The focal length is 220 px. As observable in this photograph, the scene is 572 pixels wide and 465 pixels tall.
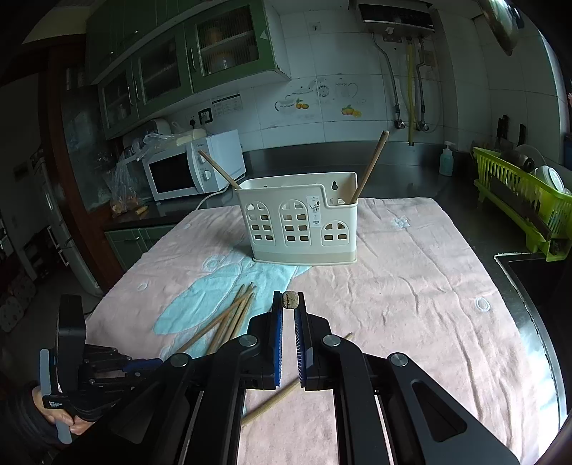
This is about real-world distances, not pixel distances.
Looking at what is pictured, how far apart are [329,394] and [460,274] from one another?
0.954 feet

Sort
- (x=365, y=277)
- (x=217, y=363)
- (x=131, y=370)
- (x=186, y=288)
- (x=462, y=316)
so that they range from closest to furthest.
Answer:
(x=217, y=363) < (x=131, y=370) < (x=462, y=316) < (x=365, y=277) < (x=186, y=288)

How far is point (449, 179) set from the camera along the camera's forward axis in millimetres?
741

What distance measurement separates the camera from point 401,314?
10.14 inches

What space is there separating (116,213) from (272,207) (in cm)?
115.9

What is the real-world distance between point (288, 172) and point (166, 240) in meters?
0.676

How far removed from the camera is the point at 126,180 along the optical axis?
39.16 inches

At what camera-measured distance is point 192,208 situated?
32.30 inches

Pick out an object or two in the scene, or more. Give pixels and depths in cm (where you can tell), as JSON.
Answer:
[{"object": "holder", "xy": [300, 221], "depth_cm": 34.3}, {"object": "white microwave", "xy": [192, 168], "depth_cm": 84.2}, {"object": "green dish rack", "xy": [525, 200]}]

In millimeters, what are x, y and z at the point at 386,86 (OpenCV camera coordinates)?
(498, -769, 790)

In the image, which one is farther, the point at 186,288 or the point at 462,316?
the point at 186,288

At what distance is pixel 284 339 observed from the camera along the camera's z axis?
0.264m

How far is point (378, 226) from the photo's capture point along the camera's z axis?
0.455 metres

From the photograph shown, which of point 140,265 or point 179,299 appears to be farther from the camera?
point 140,265

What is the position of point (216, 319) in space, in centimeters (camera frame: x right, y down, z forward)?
(-10.3, 11.4, 30.6)

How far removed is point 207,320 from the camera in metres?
0.308

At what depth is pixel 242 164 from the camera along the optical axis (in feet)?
3.582

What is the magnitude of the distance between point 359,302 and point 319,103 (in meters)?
1.007
